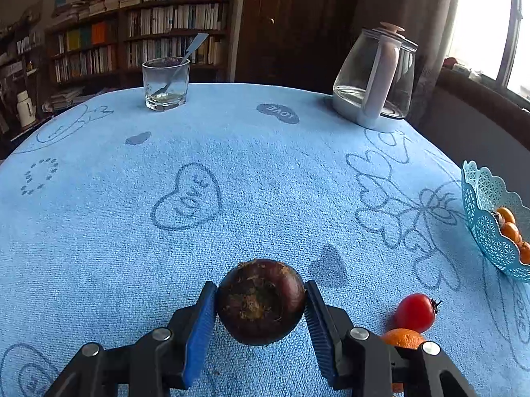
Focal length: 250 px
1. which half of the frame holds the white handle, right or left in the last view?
Right.
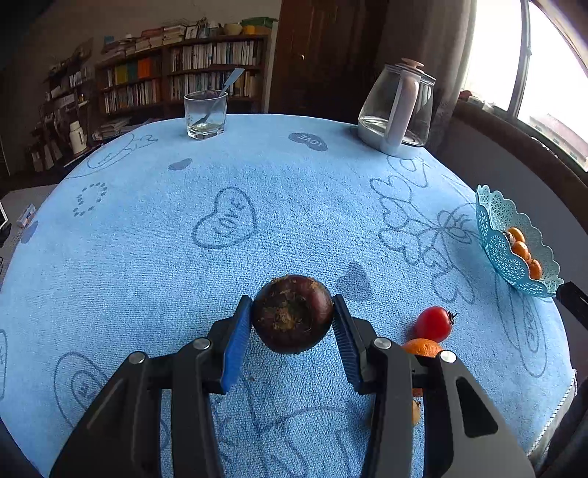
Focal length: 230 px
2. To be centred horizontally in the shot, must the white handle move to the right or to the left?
Left.
